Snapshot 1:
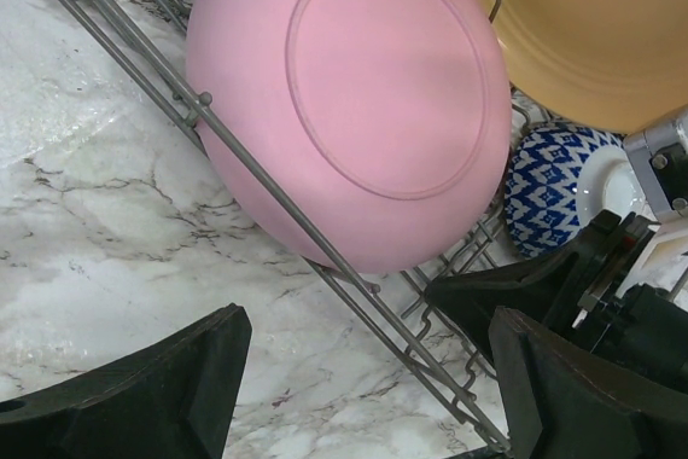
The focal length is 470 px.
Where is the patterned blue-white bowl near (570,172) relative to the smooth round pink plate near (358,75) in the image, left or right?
right

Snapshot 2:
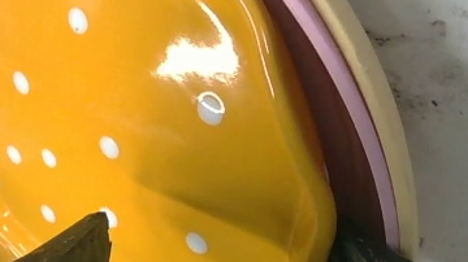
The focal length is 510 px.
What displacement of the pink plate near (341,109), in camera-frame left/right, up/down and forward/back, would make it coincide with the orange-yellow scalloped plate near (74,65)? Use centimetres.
7.5 left, 1.8 up, 4.2 forward

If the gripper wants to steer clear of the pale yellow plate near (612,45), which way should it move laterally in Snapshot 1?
left

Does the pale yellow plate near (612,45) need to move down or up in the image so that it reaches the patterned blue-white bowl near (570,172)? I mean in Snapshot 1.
down

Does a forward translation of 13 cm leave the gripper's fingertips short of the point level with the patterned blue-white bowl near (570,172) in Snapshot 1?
Yes.

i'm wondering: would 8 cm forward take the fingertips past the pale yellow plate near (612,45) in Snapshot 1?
No.

